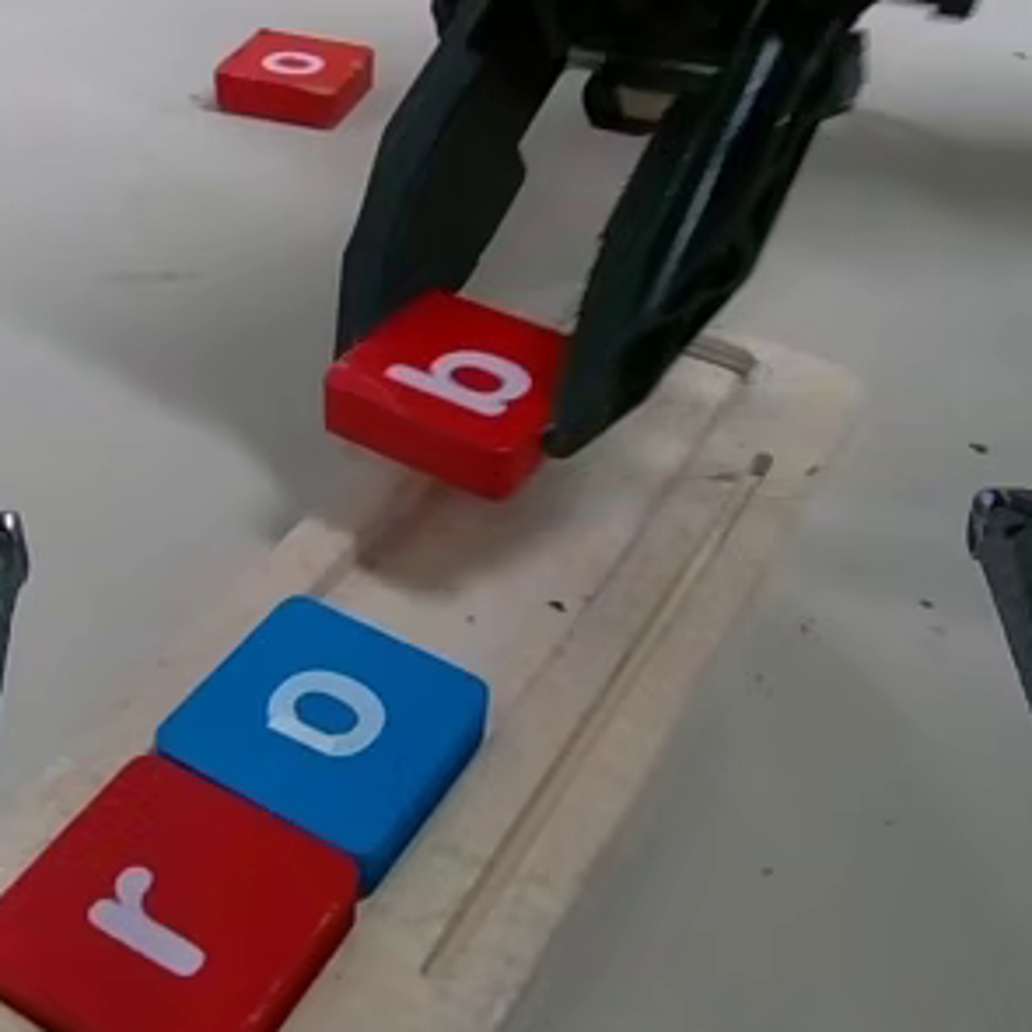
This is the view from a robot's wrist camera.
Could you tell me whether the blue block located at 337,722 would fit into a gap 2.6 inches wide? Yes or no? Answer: yes
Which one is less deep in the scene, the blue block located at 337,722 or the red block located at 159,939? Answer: red block
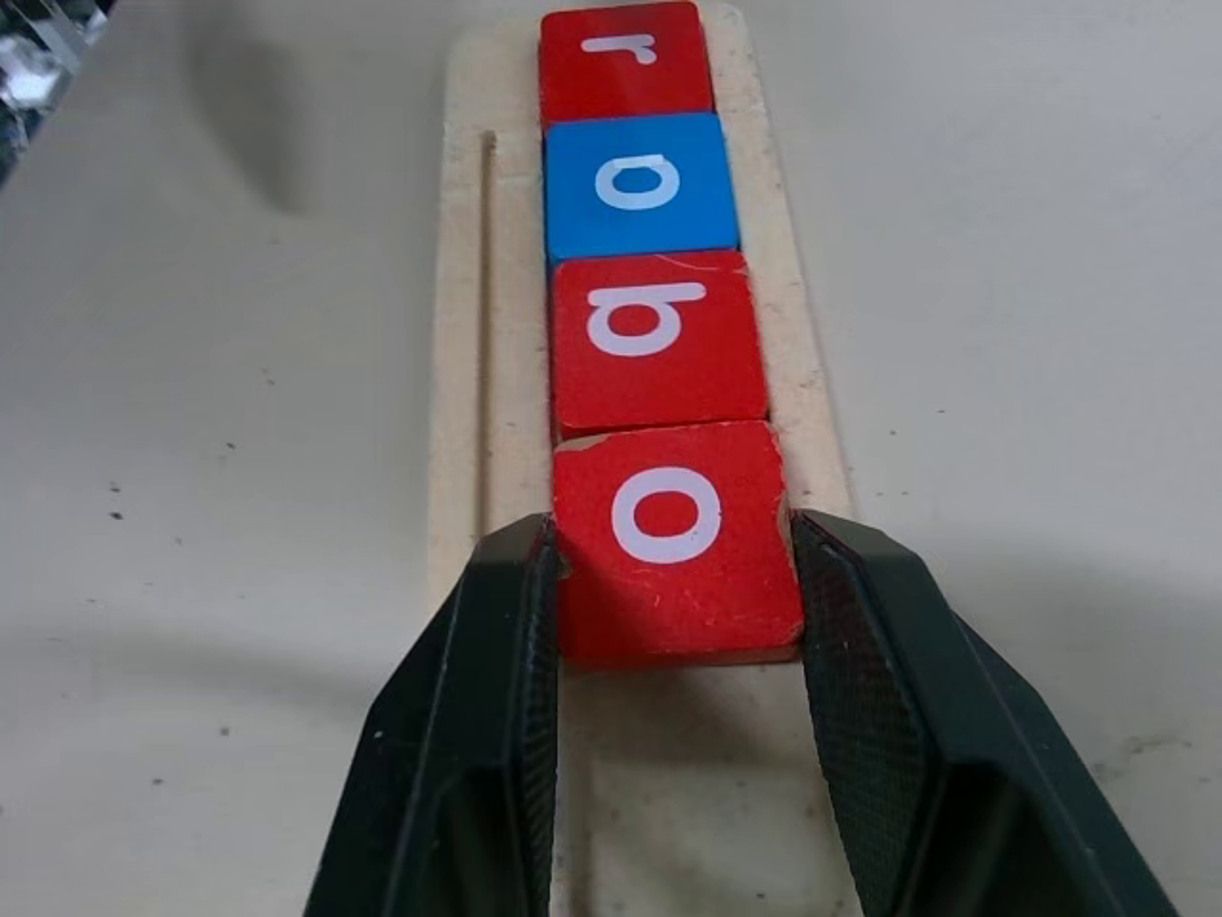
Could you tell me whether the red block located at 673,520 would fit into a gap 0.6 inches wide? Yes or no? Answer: no
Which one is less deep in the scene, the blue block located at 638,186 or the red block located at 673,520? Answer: red block
